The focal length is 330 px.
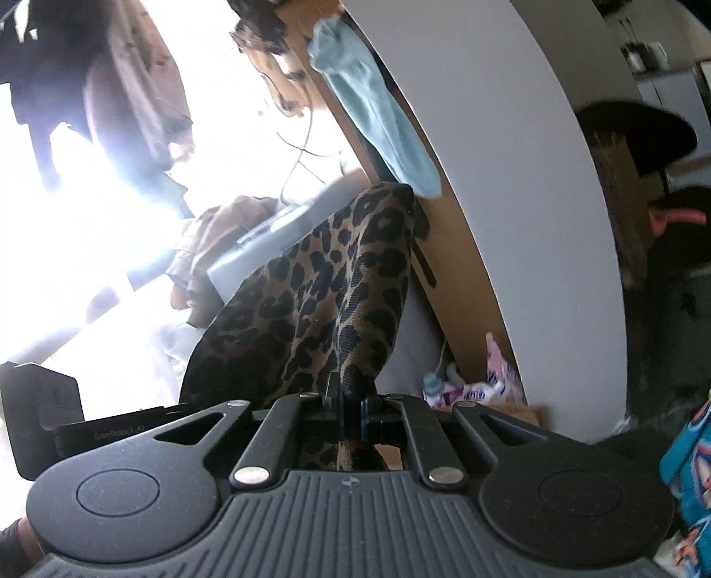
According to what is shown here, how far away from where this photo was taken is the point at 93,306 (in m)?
0.930

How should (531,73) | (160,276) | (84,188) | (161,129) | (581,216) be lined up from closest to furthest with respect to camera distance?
(531,73) < (581,216) < (161,129) < (84,188) < (160,276)

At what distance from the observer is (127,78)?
0.453m

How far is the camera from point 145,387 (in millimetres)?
976

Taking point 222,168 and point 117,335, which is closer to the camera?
point 117,335

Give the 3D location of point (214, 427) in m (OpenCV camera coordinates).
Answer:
(-0.034, 0.031, 0.070)

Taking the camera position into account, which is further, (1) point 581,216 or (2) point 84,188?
(2) point 84,188

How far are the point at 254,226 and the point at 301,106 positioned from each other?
463 millimetres

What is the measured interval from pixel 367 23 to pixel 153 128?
0.448m

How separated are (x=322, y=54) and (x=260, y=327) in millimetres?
721

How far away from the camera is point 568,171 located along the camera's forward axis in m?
0.399

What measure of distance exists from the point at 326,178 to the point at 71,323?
1.068m

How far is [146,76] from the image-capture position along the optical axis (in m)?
0.474

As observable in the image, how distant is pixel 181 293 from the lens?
1070 millimetres

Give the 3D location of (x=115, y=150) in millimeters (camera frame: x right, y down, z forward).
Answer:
(-530, -331, 533)

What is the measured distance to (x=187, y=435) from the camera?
6.8 cm

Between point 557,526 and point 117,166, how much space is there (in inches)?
33.02

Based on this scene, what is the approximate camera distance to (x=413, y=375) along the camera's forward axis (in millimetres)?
891

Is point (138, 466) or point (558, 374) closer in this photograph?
point (138, 466)

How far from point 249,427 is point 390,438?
3.9 centimetres

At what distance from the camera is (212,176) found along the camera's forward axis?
1.217 m

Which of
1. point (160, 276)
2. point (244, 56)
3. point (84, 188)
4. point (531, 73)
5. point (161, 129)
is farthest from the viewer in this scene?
point (160, 276)

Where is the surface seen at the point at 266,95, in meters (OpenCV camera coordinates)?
(-0.282, -0.659, 0.892)
